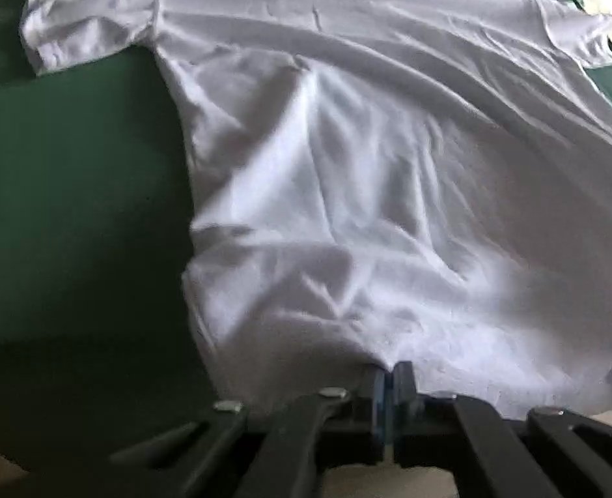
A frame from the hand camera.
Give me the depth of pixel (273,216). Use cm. Pixel (273,216) sits about 30 centimeters away.
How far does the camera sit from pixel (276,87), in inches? Roughly 15 inches.
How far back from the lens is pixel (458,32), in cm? About 43 centimeters.
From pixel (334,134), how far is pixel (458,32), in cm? I get 19 centimeters.
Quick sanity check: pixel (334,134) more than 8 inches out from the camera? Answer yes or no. yes
